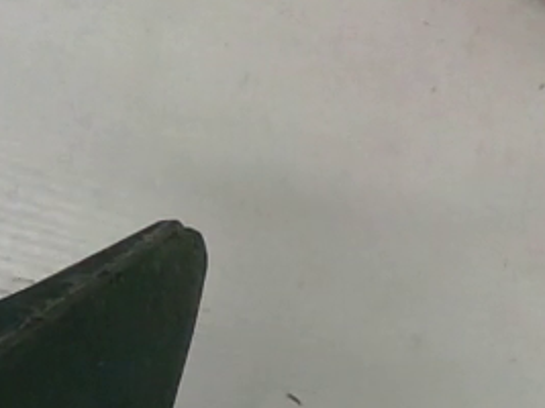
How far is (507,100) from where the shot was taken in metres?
0.34

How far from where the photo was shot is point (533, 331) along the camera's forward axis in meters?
0.32

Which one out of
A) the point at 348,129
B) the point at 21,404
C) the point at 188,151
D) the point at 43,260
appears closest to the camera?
the point at 21,404

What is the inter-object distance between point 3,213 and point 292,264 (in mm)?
86

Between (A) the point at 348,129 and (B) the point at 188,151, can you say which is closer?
(B) the point at 188,151

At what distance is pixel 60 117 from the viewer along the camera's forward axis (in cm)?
28.1

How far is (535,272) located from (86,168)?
0.17 metres

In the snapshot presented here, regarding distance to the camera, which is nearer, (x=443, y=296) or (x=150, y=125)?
(x=150, y=125)

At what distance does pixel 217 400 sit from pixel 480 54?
16.5cm

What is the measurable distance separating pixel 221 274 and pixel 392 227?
0.06 meters

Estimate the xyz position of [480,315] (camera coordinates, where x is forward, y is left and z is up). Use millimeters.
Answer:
(315, -75, -41)

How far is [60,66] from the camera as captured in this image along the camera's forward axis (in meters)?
0.28

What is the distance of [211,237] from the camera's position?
28.9 cm

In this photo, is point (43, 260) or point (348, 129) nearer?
point (43, 260)

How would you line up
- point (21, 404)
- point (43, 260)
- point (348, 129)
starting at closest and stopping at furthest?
point (21, 404) < point (43, 260) < point (348, 129)

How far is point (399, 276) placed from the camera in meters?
0.31

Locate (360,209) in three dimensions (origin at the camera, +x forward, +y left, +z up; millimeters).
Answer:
(308, -31, -2)

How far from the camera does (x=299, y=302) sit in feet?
0.96

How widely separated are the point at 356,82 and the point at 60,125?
10.1 cm

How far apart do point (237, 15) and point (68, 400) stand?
0.707 feet

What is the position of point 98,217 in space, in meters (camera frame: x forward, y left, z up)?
(0.279, 0.049, -0.003)

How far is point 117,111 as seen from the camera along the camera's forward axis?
0.29 metres

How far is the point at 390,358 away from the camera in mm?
300
